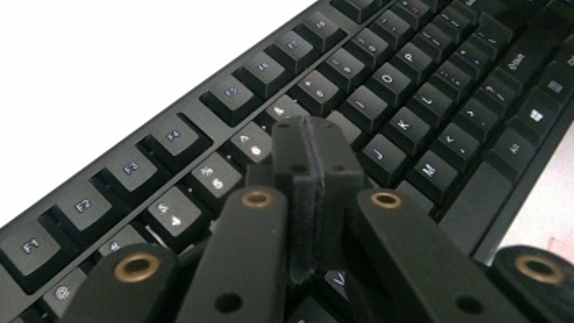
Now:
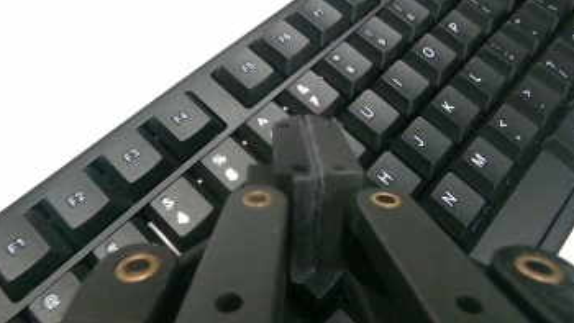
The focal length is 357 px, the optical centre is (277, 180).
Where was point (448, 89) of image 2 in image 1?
[404, 110]
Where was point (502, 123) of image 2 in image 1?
[449, 139]
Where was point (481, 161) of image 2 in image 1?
[431, 171]
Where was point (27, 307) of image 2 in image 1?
[41, 298]
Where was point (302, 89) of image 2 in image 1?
[278, 110]
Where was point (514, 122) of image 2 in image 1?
[459, 137]
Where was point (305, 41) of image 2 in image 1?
[281, 69]
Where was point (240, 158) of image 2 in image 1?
[225, 169]
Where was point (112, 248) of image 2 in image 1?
[114, 247]
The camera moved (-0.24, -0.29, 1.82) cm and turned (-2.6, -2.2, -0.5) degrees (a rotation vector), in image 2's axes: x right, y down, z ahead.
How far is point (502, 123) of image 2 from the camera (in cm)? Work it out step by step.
In image 1: (449, 139)
Lens distortion: small
Corrected for the turn = (449, 139) rotated by (2.6, 2.2, 0.5) degrees = (468, 123)
Disparity in x = 468 − 502 = -34 px
Pixels from centre = 468 − 277 = 191 px
Depth = (focal length × move right − pixels from centre × move ahead) / disparity = (357 × (-0.24) − 191 × 1.82) / (-34) = (-85.68 − 347.62) / (-34) = -433.3 / (-34) = 12.7 cm
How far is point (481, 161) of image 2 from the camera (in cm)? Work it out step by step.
In image 1: (431, 171)
Lens distortion: small
Corrected for the turn = (431, 171) rotated by (2.6, 2.2, 0.5) degrees = (448, 156)
Disparity in x = 448 − 481 = -33 px
Pixels from centre = 448 − 277 = 171 px
Depth = (focal length × move right − pixels from centre × move ahead) / disparity = (357 × (-0.24) − 171 × 1.82) / (-33) = (-85.68 − 311.22) / (-33) = -396.9 / (-33) = 12.0 cm
